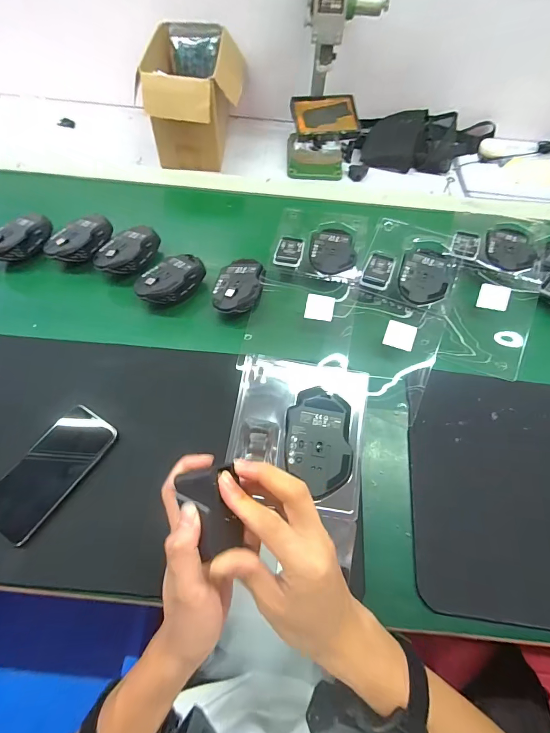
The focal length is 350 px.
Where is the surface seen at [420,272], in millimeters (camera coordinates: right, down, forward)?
(229, -148, 554)

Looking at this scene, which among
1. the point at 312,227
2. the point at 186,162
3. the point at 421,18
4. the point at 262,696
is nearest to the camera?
the point at 262,696

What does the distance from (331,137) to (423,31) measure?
38.4cm

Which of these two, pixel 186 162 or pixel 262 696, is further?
pixel 186 162

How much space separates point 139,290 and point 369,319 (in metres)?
0.345

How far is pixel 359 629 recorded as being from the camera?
0.900ft

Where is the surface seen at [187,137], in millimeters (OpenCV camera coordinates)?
(-169, -443, 680)

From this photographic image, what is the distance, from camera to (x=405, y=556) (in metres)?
0.406

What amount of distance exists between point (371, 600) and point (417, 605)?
0.161ft

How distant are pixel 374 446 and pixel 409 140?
644 mm

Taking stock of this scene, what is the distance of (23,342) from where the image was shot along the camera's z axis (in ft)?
1.697

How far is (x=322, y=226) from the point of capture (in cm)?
61.1

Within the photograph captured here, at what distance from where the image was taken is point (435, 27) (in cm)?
80.8

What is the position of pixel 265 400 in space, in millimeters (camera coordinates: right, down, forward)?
(-12, 40, 422)

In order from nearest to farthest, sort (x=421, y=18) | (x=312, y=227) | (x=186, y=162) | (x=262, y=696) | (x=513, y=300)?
(x=262, y=696)
(x=513, y=300)
(x=312, y=227)
(x=186, y=162)
(x=421, y=18)

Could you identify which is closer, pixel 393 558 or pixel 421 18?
pixel 393 558

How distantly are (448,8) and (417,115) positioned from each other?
26.3 cm

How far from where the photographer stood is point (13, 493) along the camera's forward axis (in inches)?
16.21

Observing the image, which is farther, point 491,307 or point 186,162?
point 186,162

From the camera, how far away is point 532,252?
580 mm

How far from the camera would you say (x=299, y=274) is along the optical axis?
0.554m

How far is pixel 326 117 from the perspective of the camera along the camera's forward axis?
2.408ft

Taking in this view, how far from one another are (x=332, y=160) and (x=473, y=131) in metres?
0.363
